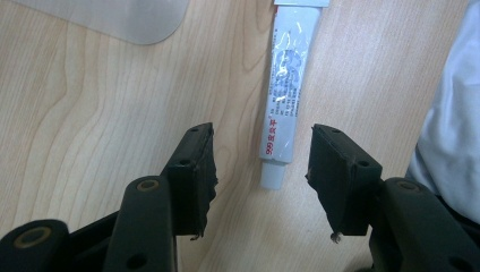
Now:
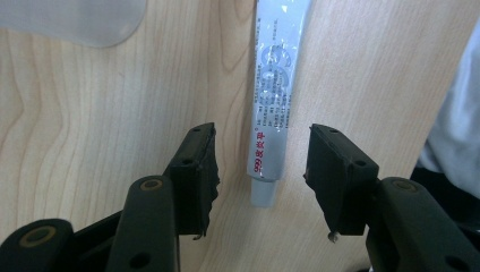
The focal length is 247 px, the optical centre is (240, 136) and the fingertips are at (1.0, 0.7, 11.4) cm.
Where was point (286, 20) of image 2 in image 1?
[298, 32]
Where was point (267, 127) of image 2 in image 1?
[279, 115]
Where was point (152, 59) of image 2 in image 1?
[183, 57]
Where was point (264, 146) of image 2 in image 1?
[275, 132]
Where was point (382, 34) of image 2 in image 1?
[375, 50]
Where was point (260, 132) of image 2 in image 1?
[273, 119]
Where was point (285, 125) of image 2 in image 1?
[295, 114]
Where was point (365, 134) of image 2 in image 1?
[363, 134]
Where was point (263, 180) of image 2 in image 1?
[273, 163]
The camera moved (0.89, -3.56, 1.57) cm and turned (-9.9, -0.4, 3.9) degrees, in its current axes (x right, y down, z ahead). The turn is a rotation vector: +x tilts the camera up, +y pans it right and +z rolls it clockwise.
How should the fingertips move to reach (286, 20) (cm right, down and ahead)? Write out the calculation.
Same point in image 1: (298, 32)
Lens distortion: small
With the camera's turn undone = (298, 32) rotated by (9.9, 0.4, -3.9) degrees = (296, -27)
Disparity in y = -27 - 20 = -47 px
Pixels from centre = -27 - 136 = -163 px
Depth = (focal length · move down - pixels from centre · move ahead) / disparity = (247 · (-3.56) - (-163) · 1.57) / (-47) = (-879.32 - (-255.91)) / (-47) = -623.41 / (-47) = 13.3 cm
Right of the camera = (x - centre x) · depth / focal length = (286 - 240) · 13.3 / 247 = 2.5 cm
Down from the camera = (y - centre y) · depth / focal length = (20 - 136) · 13.3 / 247 = -6.2 cm
From the fingertips = (right, down, depth) - fingertips = (2.5, -6.2, 13.3) - (1.0, 0.7, 11.4) = (1.5, -6.9, 1.9) cm
If I closed now, would that point be between the fingertips? no
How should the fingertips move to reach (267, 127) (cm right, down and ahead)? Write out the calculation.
Same point in image 1: (279, 115)
Lens distortion: small
With the camera's turn undone = (279, 115) rotated by (9.9, 0.4, -3.9) degrees = (279, 68)
Disparity in y = 68 - 127 = -59 px
Pixels from centre = 68 - 136 = -68 px
Depth = (focal length · move down - pixels from centre · move ahead) / disparity = (247 · (-3.56) - (-68) · 1.57) / (-59) = (-879.32 - (-106.76)) / (-59) = -772.56 / (-59) = 13.1 cm
Right of the camera = (x - centre x) · depth / focal length = (267 - 240) · 13.1 / 247 = 1.4 cm
Down from the camera = (y - centre y) · depth / focal length = (127 - 136) · 13.1 / 247 = -0.5 cm
From the fingertips = (right, down, depth) - fingertips = (1.4, -0.5, 13.1) - (1.0, 0.7, 11.4) = (0.4, -1.2, 1.7) cm
If I closed now, would that point be between the fingertips? no
